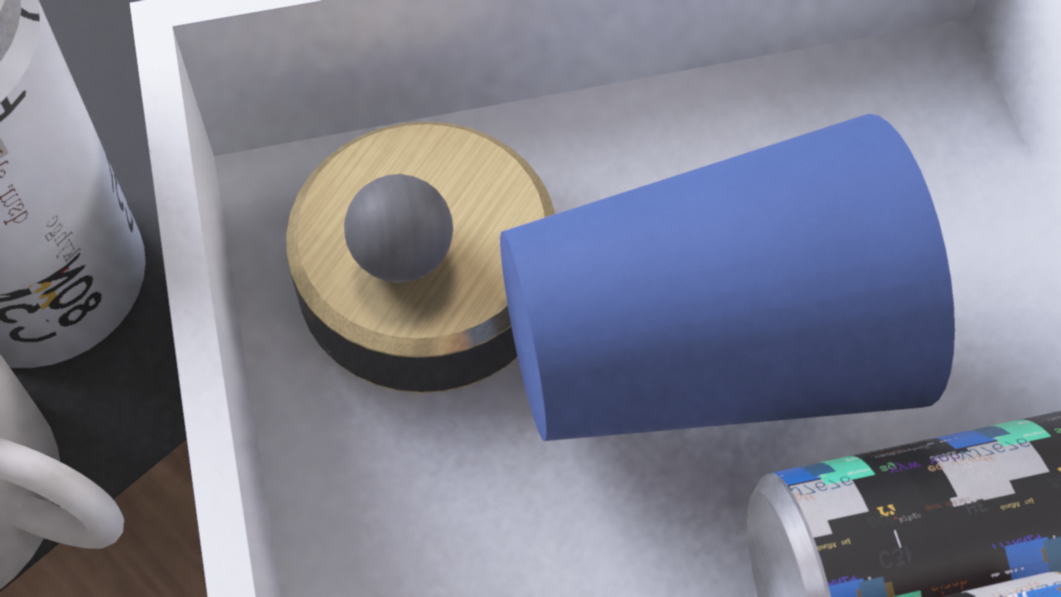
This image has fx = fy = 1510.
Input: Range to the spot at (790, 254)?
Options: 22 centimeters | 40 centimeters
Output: 40 centimeters
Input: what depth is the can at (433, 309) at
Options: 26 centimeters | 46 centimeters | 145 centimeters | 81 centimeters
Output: 46 centimeters
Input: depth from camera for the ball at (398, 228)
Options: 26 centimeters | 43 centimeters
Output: 43 centimeters
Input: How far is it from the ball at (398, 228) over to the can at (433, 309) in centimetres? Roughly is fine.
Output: 3 centimeters
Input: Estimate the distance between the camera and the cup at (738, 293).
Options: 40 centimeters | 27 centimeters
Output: 40 centimeters
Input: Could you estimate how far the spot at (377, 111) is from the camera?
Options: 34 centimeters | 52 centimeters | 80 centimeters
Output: 52 centimeters
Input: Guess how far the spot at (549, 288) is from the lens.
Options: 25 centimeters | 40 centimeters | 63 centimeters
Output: 40 centimeters
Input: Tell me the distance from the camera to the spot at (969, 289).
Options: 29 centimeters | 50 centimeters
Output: 50 centimeters
